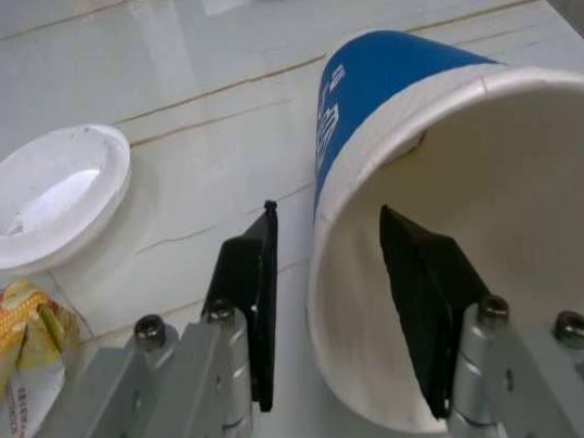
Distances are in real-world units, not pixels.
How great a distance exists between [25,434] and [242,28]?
284mm

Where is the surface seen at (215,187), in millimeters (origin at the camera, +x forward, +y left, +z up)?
(210, 46, 14)

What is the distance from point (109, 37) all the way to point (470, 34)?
34.8 centimetres

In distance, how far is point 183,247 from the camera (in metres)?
0.185

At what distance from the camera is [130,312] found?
0.548 feet

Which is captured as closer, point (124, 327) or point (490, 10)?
point (124, 327)

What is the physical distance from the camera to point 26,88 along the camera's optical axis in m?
0.333

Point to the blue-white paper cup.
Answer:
(461, 237)

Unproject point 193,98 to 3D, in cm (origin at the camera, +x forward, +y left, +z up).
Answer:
(27.3, 7.6, 7.0)

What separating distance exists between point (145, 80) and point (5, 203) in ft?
0.416

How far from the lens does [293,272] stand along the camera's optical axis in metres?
0.166

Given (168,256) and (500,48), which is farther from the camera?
(500,48)

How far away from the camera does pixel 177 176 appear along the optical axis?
0.221m

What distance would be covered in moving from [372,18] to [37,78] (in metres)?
0.321

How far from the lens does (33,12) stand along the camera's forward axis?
0.467 m

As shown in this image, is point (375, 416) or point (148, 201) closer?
point (375, 416)

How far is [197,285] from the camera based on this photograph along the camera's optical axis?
0.557 ft

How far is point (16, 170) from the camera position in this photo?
9.03 inches
